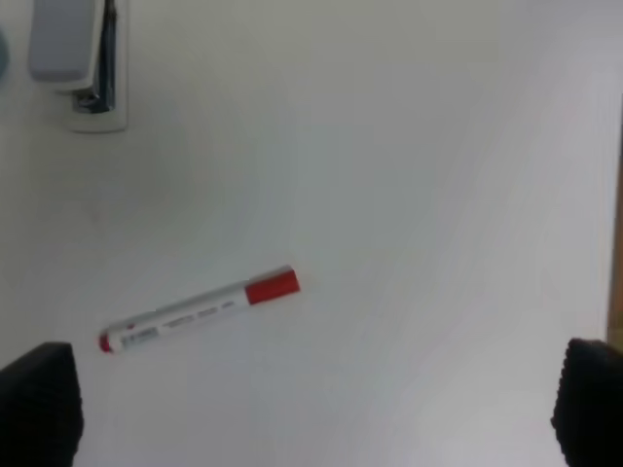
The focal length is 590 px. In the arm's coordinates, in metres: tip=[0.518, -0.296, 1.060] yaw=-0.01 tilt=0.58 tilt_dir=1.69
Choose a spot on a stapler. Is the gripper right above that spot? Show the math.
Stapler: at (79, 36)
Where the gripper would land: (336, 352)
Offset right in the image ~ -0.161 m
Offset up in the image ~ 0.197 m
Image right, in the arm's axes = (cos(yaw), sin(yaw)) = (cos(-0.01), sin(-0.01)) = (1.000, -0.010)
Image up, in the arm's axes = (-sin(yaw), cos(yaw)) = (0.010, 1.000)
Move = offset right * image right + offset up * image up = -0.161 * (1.000, -0.010) + 0.197 * (0.010, 1.000) = (-0.159, 0.199) m
Target = tip + move = (0.518, -0.296) + (-0.159, 0.199) = (0.359, -0.097) m
Length of the move = sqrt((-0.159)**2 + 0.199**2) = 0.255 m
Lined up (within 0.02 m)? 0.255 >= 0.02, so no
